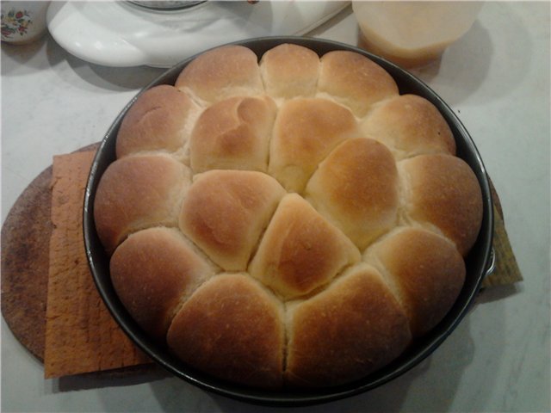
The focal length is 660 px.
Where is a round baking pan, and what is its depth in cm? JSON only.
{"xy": [297, 395], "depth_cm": 39.9}
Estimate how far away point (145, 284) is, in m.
0.41
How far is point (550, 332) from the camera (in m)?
0.50
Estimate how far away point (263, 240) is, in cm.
40.1
